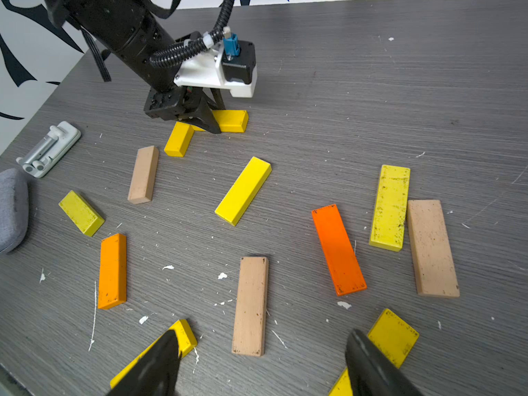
Input: What's the overall length of the speckled yellow block @ (389,206)? (Unit: meters) Digits only.
Output: 0.089
Input: Calculate the distance from the fabric pouch @ (1,211) to the speckled yellow block @ (389,206). (Unit: meters) Digits only.
Output: 0.579
Input: Depth of the speckled yellow block @ (389,206) from the viewer? (Unit: meters) Digits only.
Output: 0.243
Input: At what distance from the camera does the fabric pouch @ (1,211) appear? (Unit: meters) Digits only.
Output: 0.376
